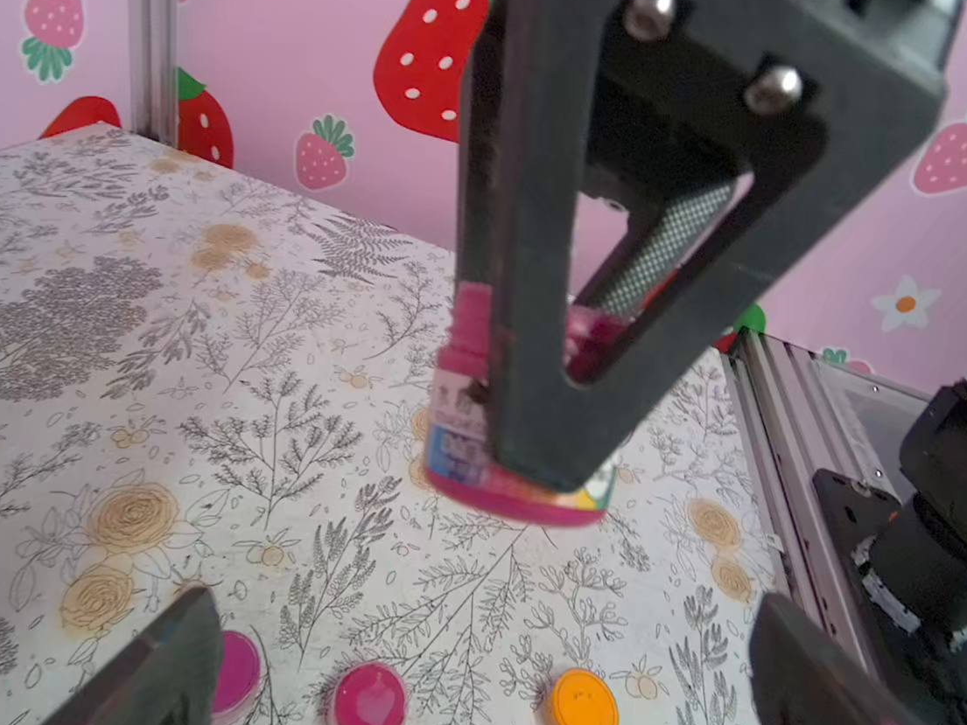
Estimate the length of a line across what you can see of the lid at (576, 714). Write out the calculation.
Real size ≈ 3.3 cm
Opposite edges: (548, 714), (618, 714)
Apparent size = 618 - 548 = 70 px
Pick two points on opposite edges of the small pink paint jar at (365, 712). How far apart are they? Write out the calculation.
Real size ≈ 3.2 cm
Opposite edges: (326, 712), (406, 712)
Apparent size = 406 - 326 = 80 px
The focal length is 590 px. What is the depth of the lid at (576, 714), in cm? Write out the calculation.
Depth = focal length · real size / apparent size = 590 · 3.3 / 70 = 27.8 cm
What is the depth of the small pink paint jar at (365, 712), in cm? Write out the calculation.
Depth = focal length · real size / apparent size = 590 · 3.2 / 80 = 23.6 cm
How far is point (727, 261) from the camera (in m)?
0.088
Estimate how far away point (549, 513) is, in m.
0.100
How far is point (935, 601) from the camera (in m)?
0.351
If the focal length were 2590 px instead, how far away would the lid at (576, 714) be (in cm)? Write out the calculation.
Depth = focal length · real size / apparent size = 2590 · 3.3 / 70 = 122.1 cm
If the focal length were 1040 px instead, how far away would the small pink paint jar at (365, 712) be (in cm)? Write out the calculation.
Depth = focal length · real size / apparent size = 1040 · 3.2 / 80 = 41.6 cm
